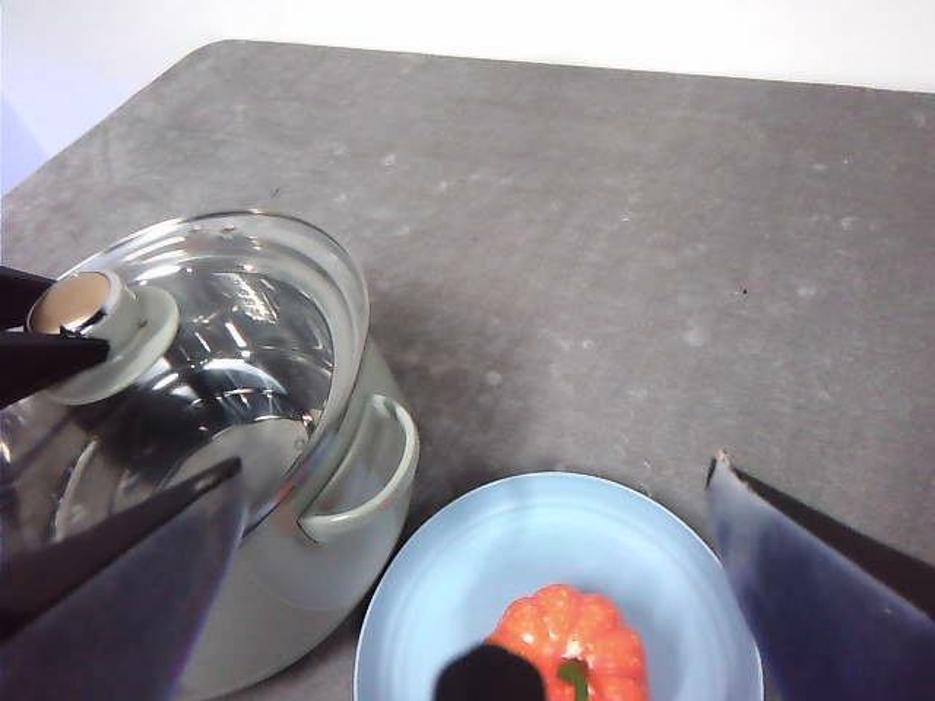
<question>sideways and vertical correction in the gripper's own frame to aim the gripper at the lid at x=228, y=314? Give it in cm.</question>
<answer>The alignment correction needed for the lid at x=228, y=314 in the tool frame is 16.0 centimetres to the left and 6.1 centimetres down.</answer>
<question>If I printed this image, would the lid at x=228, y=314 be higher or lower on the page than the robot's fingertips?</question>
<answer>The lid at x=228, y=314 is higher in the image.</answer>
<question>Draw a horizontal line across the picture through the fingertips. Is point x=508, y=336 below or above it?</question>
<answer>Point x=508, y=336 appears above the fingertips in the picture.</answer>
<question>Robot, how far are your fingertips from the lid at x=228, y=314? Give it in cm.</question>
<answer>Approximately 33.5 centimetres.</answer>
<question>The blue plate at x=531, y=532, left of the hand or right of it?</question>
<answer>The blue plate at x=531, y=532? right.</answer>
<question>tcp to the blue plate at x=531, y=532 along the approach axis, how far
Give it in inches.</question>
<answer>8.3 inches in the pointing direction.</answer>
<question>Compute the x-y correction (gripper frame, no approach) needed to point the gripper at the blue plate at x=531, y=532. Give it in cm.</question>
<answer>Move 3.2 centimetres to the right and 17.2 centimetres down.</answer>
